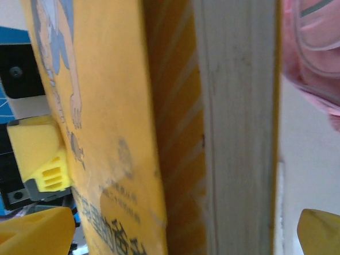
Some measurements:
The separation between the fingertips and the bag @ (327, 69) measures 0.22 m.
